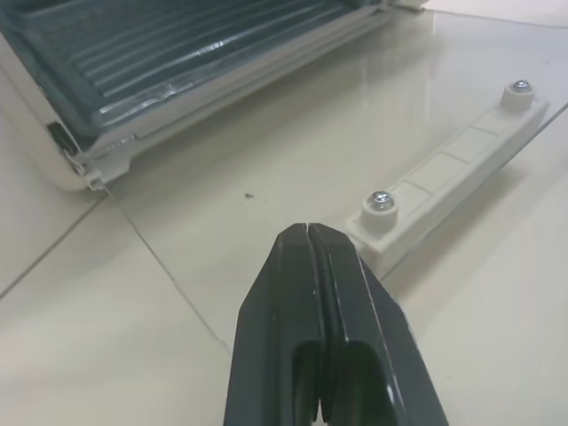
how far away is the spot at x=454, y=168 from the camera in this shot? 14.3 centimetres
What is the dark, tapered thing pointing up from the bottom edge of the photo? It appears to be the closed fingers of the gripper carrying the camera.
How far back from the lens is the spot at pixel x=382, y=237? 12.6 centimetres
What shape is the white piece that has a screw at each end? It is a long, narrow bar with a raised round post at each end.
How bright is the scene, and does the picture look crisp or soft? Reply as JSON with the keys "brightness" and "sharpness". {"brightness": "bright", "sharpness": "somewhat soft"}
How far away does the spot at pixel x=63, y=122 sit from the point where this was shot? 16.8 centimetres
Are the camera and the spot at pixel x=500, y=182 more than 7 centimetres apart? Yes
